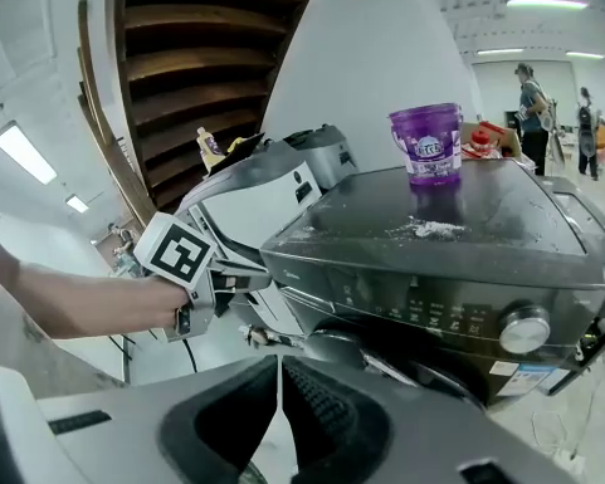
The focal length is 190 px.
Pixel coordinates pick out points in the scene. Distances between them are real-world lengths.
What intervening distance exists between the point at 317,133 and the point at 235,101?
2.864ft

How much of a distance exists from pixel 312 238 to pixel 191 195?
661 millimetres

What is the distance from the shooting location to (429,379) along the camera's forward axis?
24.3 centimetres

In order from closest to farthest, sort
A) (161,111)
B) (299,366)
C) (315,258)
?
1. (299,366)
2. (315,258)
3. (161,111)

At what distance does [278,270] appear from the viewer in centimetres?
44.8

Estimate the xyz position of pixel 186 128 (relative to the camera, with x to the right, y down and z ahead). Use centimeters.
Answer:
(-91.9, -96.6, 129.5)

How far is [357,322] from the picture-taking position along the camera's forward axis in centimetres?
34.4

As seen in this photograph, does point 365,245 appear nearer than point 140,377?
Yes

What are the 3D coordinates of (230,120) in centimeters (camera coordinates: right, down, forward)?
(-65.7, -119.6, 161.1)

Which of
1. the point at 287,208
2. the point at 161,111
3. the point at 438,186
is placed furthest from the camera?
the point at 161,111

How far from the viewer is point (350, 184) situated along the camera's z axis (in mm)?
684

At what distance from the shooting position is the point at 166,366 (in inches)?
50.53

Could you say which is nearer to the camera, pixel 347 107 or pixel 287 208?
pixel 287 208

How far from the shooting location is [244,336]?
1279 mm

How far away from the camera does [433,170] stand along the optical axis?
1.325 ft

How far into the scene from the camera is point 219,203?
2.251 feet

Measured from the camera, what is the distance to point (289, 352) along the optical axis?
1.133m

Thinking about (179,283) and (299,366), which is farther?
(179,283)

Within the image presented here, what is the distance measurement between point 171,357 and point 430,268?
214.4cm

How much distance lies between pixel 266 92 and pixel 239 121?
389 millimetres

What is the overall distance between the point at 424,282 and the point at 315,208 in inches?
16.41

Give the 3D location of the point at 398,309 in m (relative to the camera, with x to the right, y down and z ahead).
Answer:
(0.150, 0.101, 0.268)

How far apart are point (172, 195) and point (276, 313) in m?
1.454
